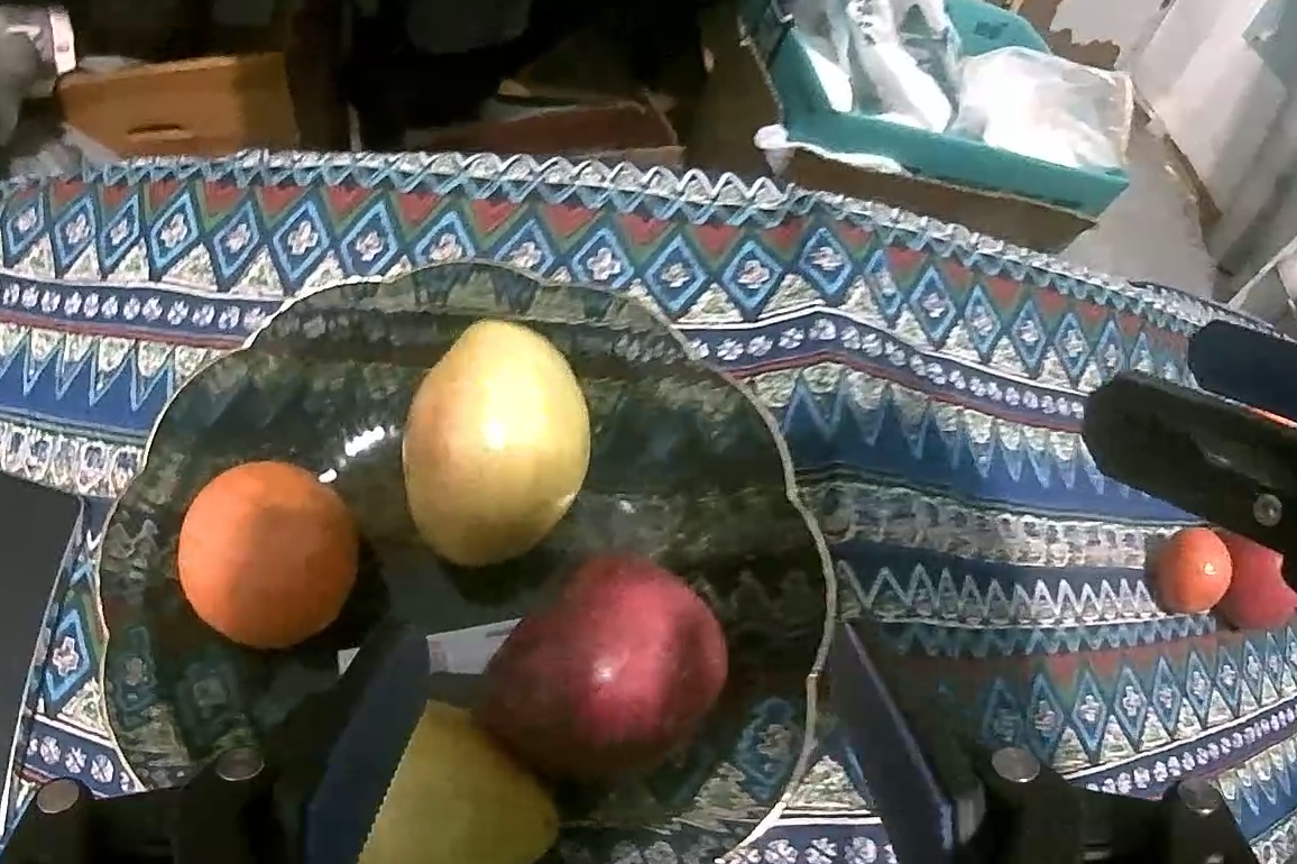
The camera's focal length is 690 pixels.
Q: Moving the orange located at (265, 560) only sideways to close the gap with the yellowish fruit located at (502, 423), does it go left or right?
A: right
Q: The arm sets a ruler down so it separates the yellowish fruit located at (502, 423) from the orange located at (265, 560). Which side of the ruler is the yellowish fruit located at (502, 423) on in the image, right or left?
A: right
Q: Reading the photo row by row from the bottom, which of the orange located at (265, 560) or the yellowish fruit located at (502, 423) would you reach first?
A: the orange
